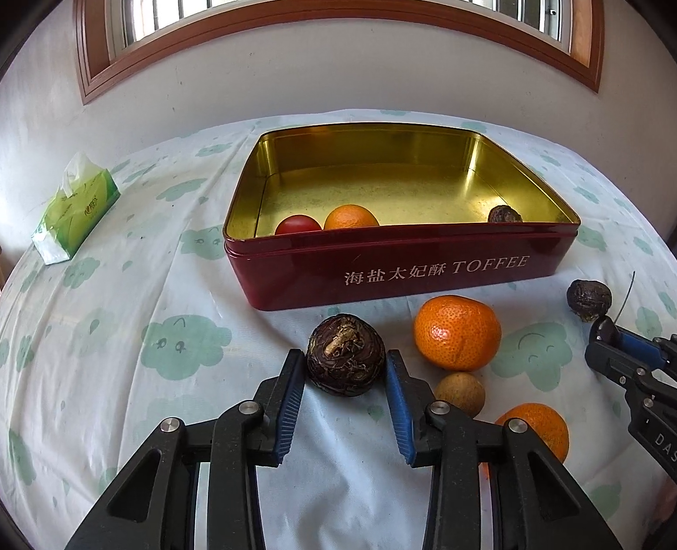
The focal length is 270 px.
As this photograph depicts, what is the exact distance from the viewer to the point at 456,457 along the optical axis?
5.2 cm

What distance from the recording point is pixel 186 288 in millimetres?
164

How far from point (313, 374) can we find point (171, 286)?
0.13 m

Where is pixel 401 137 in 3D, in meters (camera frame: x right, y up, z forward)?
(0.064, 0.144, 0.248)

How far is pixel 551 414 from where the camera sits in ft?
0.24

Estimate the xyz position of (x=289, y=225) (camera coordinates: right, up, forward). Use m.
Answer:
(-0.030, 0.030, 0.160)

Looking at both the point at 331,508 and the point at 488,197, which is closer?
the point at 331,508

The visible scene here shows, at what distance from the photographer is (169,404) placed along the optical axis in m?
0.11

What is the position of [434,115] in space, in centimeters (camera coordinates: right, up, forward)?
(18.2, 30.8, 42.6)

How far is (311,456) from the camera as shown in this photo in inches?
3.80

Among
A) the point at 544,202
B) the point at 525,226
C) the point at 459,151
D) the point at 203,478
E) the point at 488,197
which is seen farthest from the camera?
the point at 459,151

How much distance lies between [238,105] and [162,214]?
44.6cm

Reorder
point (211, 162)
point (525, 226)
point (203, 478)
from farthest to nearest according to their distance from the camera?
point (211, 162)
point (525, 226)
point (203, 478)

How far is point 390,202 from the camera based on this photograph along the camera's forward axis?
0.22 meters

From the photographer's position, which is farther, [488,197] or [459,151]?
[459,151]

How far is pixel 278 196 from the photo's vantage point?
0.770 feet

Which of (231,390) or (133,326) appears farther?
(133,326)

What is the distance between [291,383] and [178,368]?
0.08 metres

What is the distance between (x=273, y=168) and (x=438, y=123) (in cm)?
33.1

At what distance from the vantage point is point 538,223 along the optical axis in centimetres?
12.4

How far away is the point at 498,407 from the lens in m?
0.10

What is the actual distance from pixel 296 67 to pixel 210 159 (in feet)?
1.13
